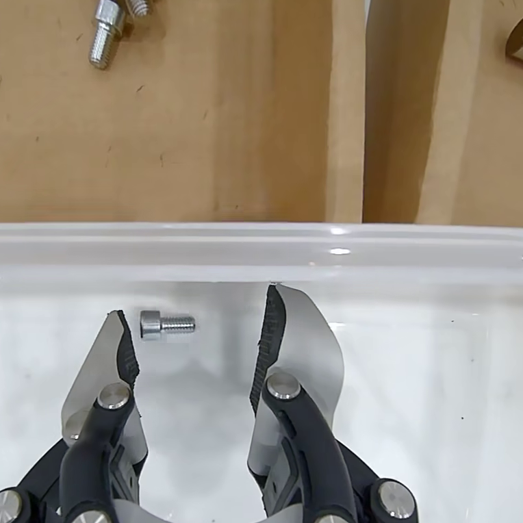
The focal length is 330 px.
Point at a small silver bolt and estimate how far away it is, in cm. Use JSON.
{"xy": [167, 326], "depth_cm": 13.5}
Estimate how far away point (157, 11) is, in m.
0.126
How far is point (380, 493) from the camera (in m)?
0.068
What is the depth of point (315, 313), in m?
0.099
